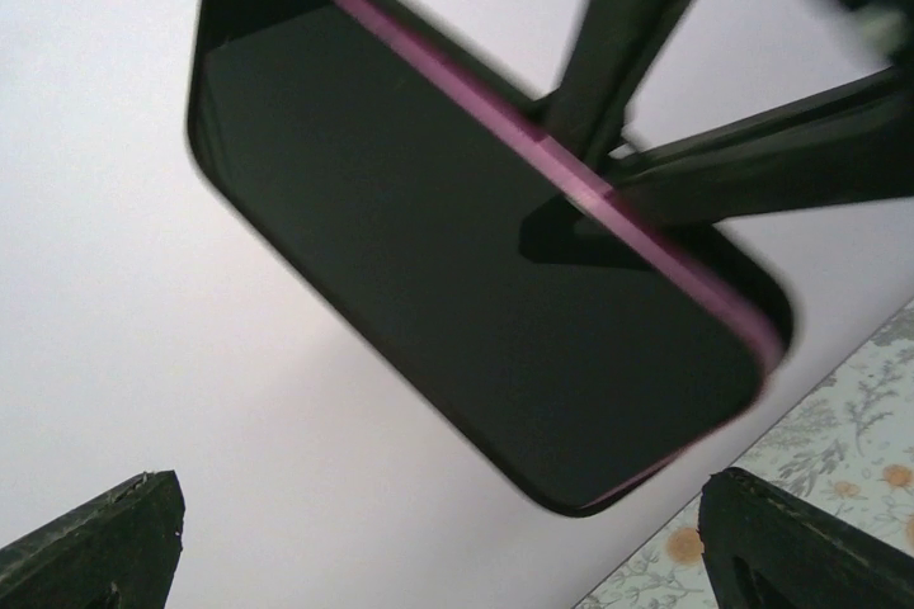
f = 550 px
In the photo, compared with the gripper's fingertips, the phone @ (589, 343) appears higher.
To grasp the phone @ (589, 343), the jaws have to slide right.
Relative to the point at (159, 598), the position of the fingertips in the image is higher.
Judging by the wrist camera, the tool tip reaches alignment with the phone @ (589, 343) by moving up.
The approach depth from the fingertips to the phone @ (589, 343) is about 0.028 m.
